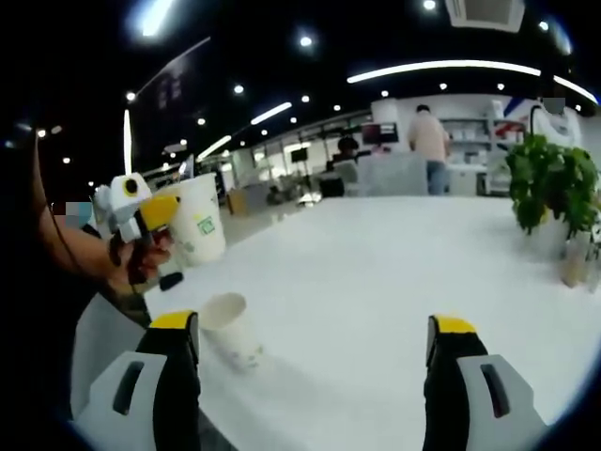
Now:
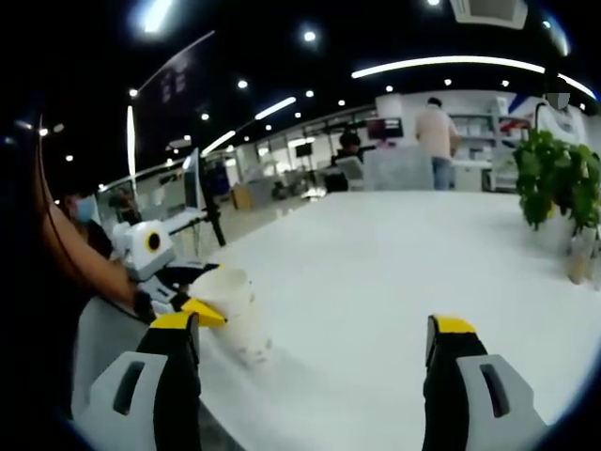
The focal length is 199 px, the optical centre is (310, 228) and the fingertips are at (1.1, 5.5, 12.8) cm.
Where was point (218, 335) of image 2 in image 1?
[211, 340]
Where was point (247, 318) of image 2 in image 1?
[240, 324]
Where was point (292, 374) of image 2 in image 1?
[287, 379]
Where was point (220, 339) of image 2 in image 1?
[213, 344]
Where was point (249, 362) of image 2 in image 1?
[242, 366]
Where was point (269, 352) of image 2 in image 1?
[262, 358]
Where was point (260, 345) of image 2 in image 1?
[252, 351]
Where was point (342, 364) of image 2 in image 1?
[335, 369]
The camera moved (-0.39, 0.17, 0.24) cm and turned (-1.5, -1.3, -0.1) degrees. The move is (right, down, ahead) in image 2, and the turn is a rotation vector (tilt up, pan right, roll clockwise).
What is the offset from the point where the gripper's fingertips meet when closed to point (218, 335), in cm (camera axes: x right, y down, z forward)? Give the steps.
Match in image 1: (211, 340)
Lens distortion: too large to triangulate
Depth by eye: about 18.8 cm
Right of the camera: about -10.7 cm
Down from the camera: about 12.4 cm
From the fingertips = (right, down, depth) - fingertips = (-10.7, 12.4, 18.8) - (1.1, 5.5, 12.8) = (-11.8, 6.9, 6.0) cm
Between the fingers? no
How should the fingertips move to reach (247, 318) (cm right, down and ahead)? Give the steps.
Match in image 1: (240, 324)
Lens distortion: too large to triangulate
Depth by eye: about 19.3 cm
Right of the camera: about -6.9 cm
Down from the camera: about 9.7 cm
From the fingertips = (right, down, depth) - fingertips = (-6.9, 9.7, 19.3) - (1.1, 5.5, 12.8) = (-8.0, 4.2, 6.5) cm
Between the fingers? no
